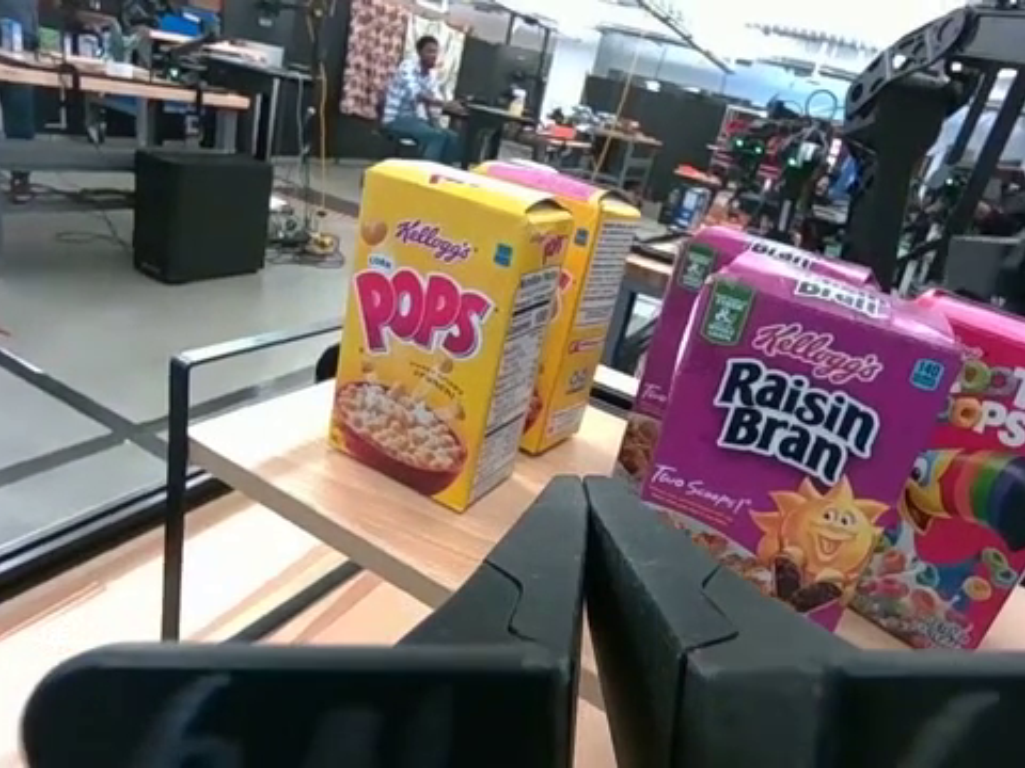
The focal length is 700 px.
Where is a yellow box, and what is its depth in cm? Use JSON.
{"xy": [466, 233], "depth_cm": 25.4}
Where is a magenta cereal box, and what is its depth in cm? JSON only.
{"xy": [816, 365], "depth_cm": 21.1}
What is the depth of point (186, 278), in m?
3.369
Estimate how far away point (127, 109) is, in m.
3.556
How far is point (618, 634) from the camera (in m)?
0.081
